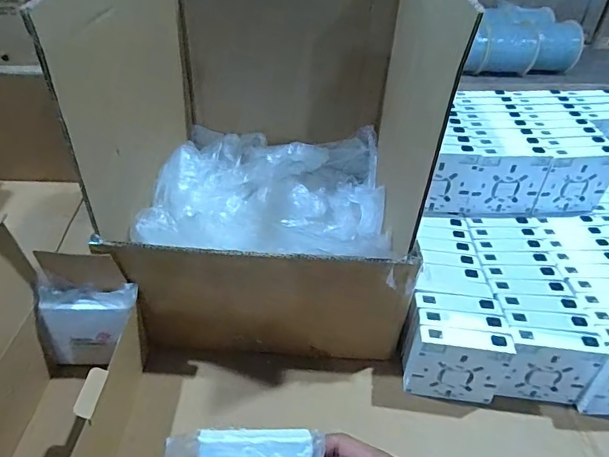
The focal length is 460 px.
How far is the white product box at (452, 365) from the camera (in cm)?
45.2
